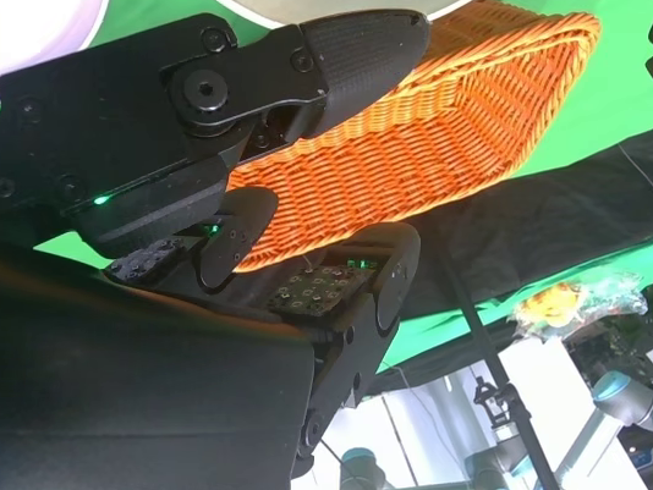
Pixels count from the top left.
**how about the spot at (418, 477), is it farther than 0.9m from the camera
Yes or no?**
Yes

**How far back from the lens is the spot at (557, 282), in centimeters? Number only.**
92.4

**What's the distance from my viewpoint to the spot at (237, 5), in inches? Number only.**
7.0

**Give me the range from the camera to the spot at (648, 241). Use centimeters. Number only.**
89.1

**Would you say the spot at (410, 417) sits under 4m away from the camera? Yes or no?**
Yes

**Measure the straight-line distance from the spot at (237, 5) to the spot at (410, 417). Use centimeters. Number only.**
188.2

